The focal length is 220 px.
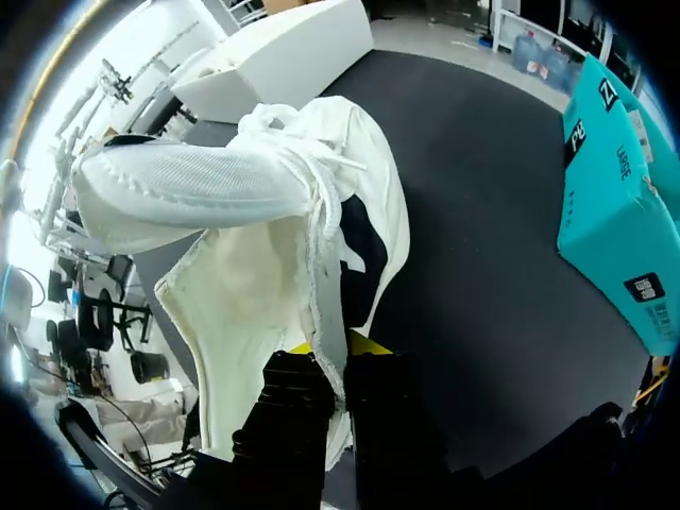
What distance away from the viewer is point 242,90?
23.2 centimetres

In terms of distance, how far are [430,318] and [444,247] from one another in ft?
0.229

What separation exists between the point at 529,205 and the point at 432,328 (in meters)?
0.177

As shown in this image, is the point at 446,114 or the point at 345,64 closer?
the point at 446,114

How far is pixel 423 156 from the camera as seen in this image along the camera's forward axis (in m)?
0.237

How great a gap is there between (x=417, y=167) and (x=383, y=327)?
17.8 centimetres

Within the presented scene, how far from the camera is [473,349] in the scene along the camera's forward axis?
17.0 centimetres

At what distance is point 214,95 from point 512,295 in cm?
50.8

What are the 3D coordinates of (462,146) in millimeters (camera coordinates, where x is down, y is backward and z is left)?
(-128, -226, -148)

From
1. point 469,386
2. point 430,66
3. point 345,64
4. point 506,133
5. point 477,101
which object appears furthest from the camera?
point 345,64

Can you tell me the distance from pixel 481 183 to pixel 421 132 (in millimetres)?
102

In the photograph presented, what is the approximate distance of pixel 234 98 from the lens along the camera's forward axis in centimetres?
26.1

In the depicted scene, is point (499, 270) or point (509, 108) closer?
point (499, 270)

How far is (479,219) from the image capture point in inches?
7.87

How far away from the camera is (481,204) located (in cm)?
20.3

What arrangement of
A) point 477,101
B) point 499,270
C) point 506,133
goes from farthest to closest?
point 477,101, point 506,133, point 499,270

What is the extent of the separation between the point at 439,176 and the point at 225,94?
336mm

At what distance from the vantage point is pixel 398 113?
0.265m

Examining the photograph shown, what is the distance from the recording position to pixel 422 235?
21.4cm

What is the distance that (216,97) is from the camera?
0.914 feet

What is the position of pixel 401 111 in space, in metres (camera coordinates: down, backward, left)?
(-0.197, -0.266, -0.084)

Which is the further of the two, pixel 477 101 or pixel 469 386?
pixel 477 101

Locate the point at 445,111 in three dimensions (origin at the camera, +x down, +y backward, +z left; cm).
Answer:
(-19.6, -24.7, -14.6)
